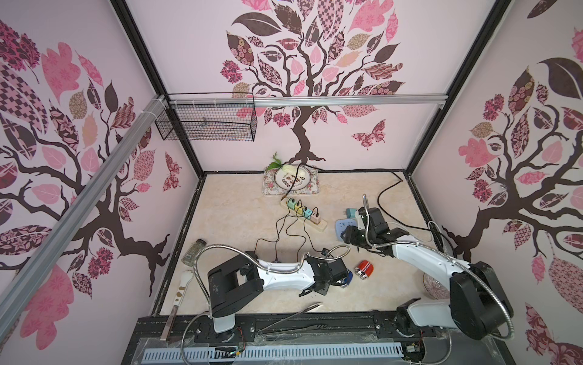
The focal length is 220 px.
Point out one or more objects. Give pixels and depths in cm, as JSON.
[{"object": "floral rectangular tray", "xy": [269, 186], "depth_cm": 115.9}, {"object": "thin black strip cable", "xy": [302, 165], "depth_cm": 123.7}, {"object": "white plate with red print", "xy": [303, 179], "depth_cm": 118.3}, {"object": "glass spice jar", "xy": [194, 252], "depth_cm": 89.1}, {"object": "green leaf sprig", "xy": [277, 164], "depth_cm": 120.7}, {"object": "pale green vegetable", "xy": [289, 168], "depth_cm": 118.3}]
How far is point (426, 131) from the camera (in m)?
1.085
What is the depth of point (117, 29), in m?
0.698
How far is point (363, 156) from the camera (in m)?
1.214
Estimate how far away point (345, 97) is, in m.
0.961
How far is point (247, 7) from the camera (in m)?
0.707
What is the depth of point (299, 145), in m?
1.160
